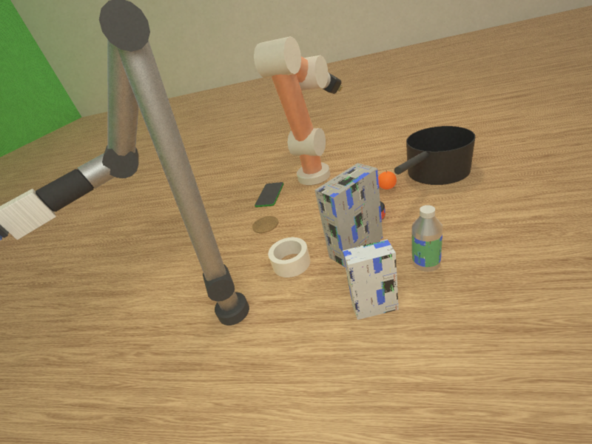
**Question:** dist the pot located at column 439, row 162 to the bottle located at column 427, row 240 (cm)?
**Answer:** approximately 38.3 centimeters

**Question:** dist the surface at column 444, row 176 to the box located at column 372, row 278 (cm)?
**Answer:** approximately 54.6 centimeters

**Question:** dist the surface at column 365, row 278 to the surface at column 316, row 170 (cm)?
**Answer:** approximately 64.5 centimeters

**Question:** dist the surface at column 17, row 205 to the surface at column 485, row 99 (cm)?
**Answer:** approximately 173.6 centimeters

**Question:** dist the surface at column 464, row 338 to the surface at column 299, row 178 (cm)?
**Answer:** approximately 77.4 centimeters

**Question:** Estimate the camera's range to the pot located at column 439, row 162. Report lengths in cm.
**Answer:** approximately 94.3 centimeters

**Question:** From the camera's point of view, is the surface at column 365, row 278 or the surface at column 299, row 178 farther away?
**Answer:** the surface at column 299, row 178

